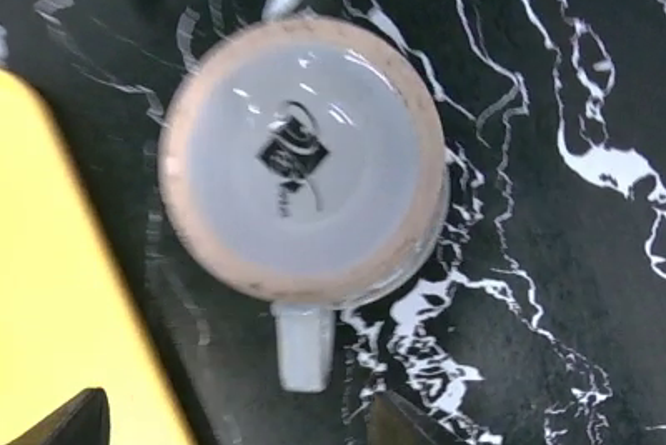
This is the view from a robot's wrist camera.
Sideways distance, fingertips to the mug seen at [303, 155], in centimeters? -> right 1.6
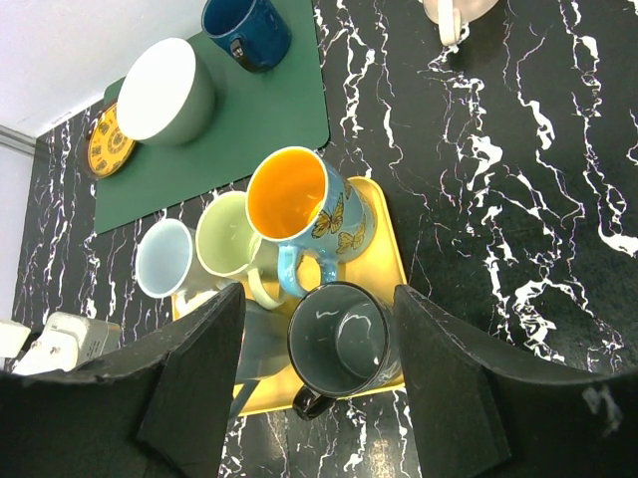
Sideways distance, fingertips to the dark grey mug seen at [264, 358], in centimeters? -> left 4.7
